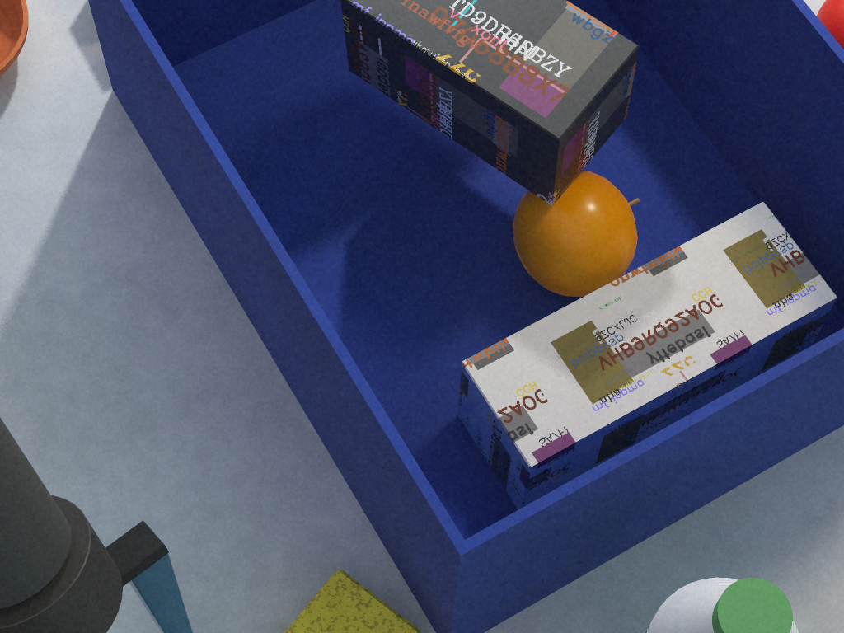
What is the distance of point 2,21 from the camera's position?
3.381ft

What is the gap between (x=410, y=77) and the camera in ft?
2.945

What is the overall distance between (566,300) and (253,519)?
21.8 cm

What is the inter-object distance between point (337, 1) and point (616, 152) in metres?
0.200

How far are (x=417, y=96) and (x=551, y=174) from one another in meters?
0.090

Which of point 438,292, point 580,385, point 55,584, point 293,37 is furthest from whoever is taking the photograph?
point 293,37

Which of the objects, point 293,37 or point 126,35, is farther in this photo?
point 293,37

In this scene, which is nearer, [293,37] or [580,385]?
[580,385]

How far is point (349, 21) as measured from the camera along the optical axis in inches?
35.12

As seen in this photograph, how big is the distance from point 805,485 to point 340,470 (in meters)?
0.254

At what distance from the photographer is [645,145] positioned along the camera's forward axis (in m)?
1.005

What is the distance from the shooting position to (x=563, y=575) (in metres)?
0.866

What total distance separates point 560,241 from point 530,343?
0.067 m

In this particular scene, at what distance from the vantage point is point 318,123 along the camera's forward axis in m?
1.007

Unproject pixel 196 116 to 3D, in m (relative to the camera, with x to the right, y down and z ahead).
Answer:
(-0.109, -0.097, 0.812)

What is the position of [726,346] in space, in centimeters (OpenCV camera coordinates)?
(15.8, 1.6, 87.0)

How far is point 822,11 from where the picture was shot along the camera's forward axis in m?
1.003

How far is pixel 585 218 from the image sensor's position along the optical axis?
90.3 centimetres

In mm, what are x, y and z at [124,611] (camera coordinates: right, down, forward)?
(-156, 155, 880)

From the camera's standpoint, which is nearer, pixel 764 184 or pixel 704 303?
pixel 704 303

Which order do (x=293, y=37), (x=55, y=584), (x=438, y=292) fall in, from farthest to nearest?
(x=293, y=37) > (x=438, y=292) > (x=55, y=584)

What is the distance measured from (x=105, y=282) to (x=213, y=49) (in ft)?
0.551

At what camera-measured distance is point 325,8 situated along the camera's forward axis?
3.423ft
